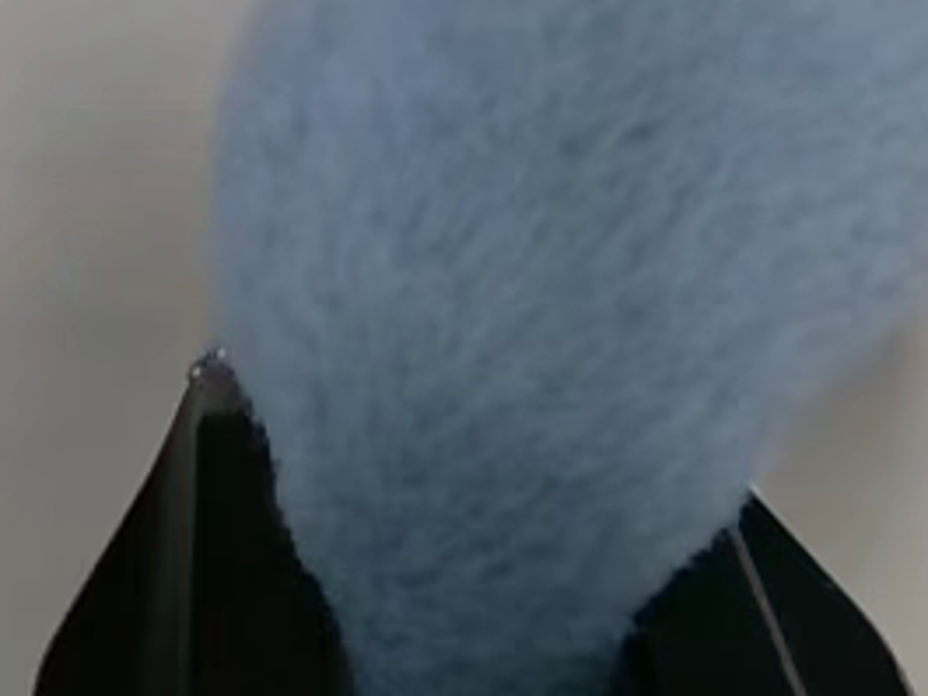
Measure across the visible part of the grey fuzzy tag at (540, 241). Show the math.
True span ~ 3.2 cm
Edges: (236, 64), (811, 399)
Apparent span = sqrt((811 - 236)**2 + (399 - 64)**2) = 665 px
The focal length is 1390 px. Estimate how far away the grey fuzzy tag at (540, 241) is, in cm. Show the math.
Depth = focal length * true span / apparent span = 1390 * 3.2 / 665 = 6.7 cm
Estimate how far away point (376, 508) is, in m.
0.063
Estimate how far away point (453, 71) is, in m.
0.063
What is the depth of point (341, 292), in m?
0.063
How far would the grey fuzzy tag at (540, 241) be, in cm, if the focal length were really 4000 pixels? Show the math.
Depth = focal length * true span / apparent span = 4000 * 3.2 / 665 = 19.2 cm
